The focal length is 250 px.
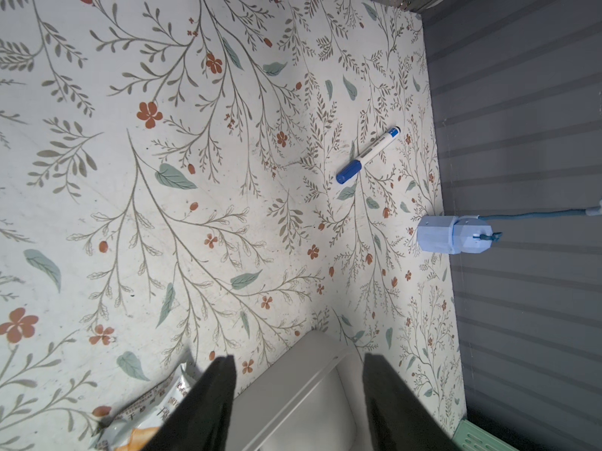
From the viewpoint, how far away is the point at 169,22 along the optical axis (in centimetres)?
20.8

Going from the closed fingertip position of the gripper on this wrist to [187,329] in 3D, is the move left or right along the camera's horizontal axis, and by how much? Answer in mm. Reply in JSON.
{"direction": "left", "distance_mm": 99}

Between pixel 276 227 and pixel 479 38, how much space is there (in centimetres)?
45.6

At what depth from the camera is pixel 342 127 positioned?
1.084 feet

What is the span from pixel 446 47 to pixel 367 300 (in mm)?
442

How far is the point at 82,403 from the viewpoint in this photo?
0.588 ft

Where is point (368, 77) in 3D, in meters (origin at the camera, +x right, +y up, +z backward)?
(0.095, 0.196, -0.359)

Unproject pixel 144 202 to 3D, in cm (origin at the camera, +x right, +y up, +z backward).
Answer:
(-12.6, 1.8, -20.0)

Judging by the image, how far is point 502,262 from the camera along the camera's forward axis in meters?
0.482

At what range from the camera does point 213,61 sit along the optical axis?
231 millimetres

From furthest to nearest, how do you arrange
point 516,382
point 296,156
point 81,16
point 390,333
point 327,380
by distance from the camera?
1. point 516,382
2. point 390,333
3. point 327,380
4. point 296,156
5. point 81,16

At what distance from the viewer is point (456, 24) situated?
1.445ft

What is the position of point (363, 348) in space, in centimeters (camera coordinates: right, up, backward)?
(8.9, -16.6, -36.6)

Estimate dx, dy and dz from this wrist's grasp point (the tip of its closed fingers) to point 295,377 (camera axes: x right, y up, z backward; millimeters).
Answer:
(-3, -89, -153)

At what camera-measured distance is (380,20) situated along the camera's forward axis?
37.2cm

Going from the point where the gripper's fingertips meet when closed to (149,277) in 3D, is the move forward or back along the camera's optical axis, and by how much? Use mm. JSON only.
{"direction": "forward", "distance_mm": 108}

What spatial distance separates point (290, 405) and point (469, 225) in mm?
343

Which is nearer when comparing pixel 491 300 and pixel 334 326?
pixel 334 326

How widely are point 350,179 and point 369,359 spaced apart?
276 mm

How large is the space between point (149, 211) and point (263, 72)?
171mm

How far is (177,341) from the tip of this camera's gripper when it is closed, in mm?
167

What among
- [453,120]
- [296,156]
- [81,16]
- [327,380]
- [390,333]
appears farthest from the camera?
[453,120]

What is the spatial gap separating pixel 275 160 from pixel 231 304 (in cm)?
14.7

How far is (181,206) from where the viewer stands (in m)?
0.217

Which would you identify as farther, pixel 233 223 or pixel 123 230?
pixel 233 223

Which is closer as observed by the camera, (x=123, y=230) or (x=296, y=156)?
(x=123, y=230)

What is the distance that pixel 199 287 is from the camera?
228mm
